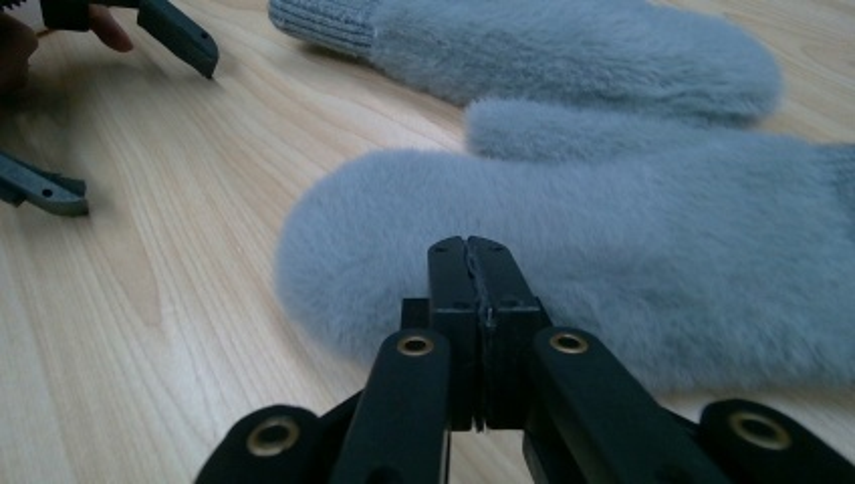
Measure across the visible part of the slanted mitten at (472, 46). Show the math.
Real span ≈ 20.7 cm
Edges: (293, 35), (774, 67)
Apparent span = √((774 − 293)² + (67 − 35)²) = 482 px
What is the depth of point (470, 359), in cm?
7.7
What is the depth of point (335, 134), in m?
0.20
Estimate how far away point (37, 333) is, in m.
0.16
